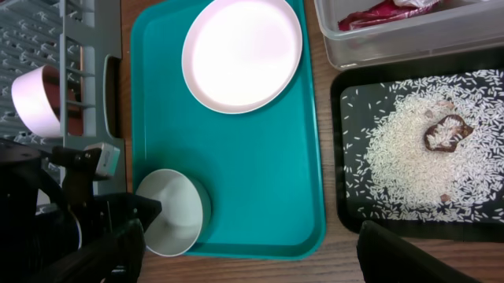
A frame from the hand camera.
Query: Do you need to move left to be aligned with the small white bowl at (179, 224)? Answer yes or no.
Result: yes
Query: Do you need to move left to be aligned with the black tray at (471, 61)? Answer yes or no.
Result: no
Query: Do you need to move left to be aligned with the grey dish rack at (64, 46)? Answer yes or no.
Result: yes
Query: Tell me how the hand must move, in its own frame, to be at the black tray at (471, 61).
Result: right 243 mm, then up 34 mm, then forward 220 mm
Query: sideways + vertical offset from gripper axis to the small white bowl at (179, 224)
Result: left 111 mm, then down 212 mm
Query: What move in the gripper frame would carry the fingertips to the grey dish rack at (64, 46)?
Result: left 283 mm, then up 42 mm, then forward 333 mm
